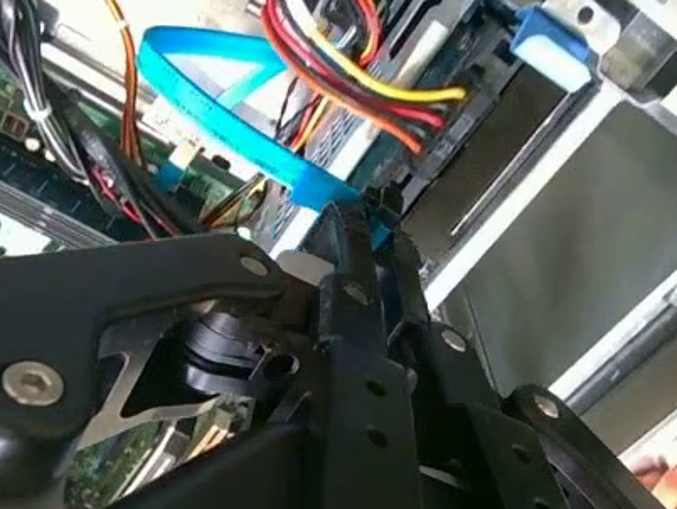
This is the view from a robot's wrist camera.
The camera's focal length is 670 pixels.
What's the additional depth of the surface at <367, 80> compared with the surface at <239, 248>? A rough figure will do.
=> 4 cm.
Please tell me whether the surface at <280, 363> or the surface at <391, 24> is farther from the camera.
=> The surface at <391, 24>.
Distance of the surface at <233, 251> from the lens? A rough figure will do.
=> 11 cm.
camera distance: the surface at <482, 39> less than the surface at <347, 417>?
=> No.
